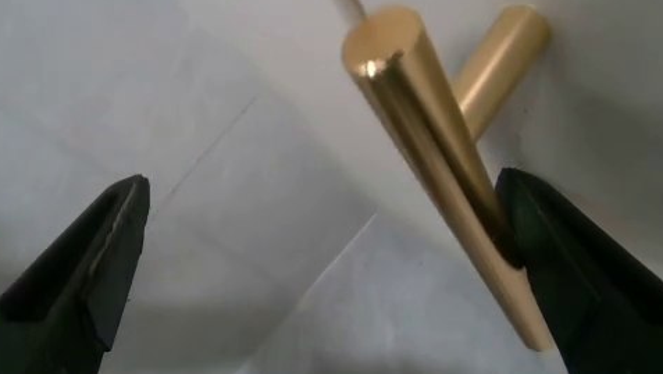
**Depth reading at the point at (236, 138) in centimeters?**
63.2

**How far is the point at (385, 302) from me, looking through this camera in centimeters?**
82.7

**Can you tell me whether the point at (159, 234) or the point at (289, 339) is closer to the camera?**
point at (159, 234)

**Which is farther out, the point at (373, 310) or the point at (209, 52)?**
point at (373, 310)

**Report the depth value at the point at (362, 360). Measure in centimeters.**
79.7

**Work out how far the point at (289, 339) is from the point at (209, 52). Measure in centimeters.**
57.9

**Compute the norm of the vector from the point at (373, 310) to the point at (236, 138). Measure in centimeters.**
41.1

